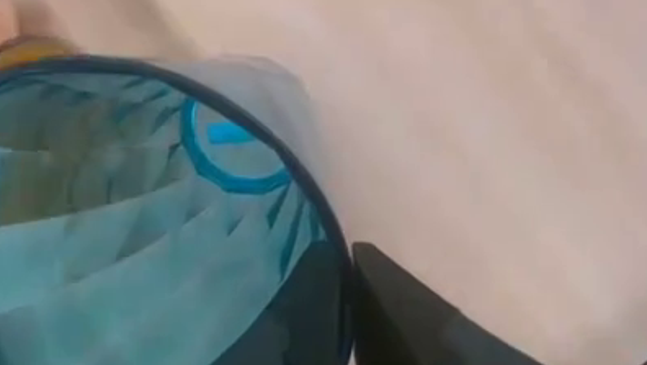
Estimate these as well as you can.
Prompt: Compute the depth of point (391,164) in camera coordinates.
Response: It's 0.277 metres away.

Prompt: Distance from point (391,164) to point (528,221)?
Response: approx 0.072 metres

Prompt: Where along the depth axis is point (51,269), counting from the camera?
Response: Depth: 0.138 metres.

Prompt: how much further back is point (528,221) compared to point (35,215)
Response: 0.127 metres behind.

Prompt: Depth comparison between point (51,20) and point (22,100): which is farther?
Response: It would be point (51,20).

